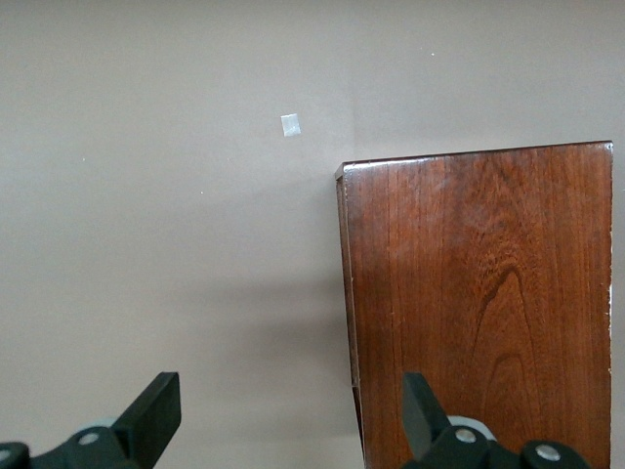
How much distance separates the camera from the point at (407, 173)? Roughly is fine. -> 360 millimetres
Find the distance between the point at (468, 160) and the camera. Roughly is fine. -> 359 millimetres
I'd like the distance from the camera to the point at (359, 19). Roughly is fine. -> 536 millimetres
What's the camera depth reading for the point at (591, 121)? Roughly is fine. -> 550 millimetres
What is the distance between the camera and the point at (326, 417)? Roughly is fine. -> 609 millimetres
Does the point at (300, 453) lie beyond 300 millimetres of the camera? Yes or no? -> Yes
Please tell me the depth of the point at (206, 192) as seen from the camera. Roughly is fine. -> 565 millimetres
